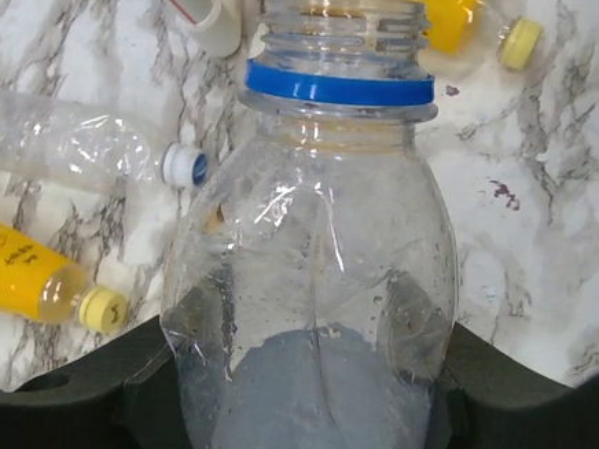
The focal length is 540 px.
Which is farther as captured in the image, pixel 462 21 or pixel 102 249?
pixel 102 249

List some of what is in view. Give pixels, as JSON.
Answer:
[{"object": "clear Pepsi bottle", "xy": [312, 276]}]

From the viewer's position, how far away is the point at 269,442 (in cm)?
8.3

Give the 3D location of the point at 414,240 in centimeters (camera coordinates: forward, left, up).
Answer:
(8.3, -1.8, -0.3)

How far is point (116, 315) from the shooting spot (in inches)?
15.71

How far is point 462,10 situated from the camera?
0.33 metres

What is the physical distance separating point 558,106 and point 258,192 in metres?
0.32

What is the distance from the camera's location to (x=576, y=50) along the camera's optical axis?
343 mm

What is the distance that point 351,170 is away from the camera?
0.08 m

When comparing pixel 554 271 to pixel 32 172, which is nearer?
pixel 554 271

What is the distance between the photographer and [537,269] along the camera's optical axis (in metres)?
0.32

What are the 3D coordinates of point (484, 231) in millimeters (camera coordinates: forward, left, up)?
(339, -119, -4)

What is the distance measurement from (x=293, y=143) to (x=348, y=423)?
42 millimetres

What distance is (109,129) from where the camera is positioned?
404 mm

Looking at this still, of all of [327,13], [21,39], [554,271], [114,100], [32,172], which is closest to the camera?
[327,13]

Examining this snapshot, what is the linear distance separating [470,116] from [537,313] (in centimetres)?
13.7

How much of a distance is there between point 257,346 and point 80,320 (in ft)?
1.12

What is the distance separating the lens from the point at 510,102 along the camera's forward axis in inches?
13.80
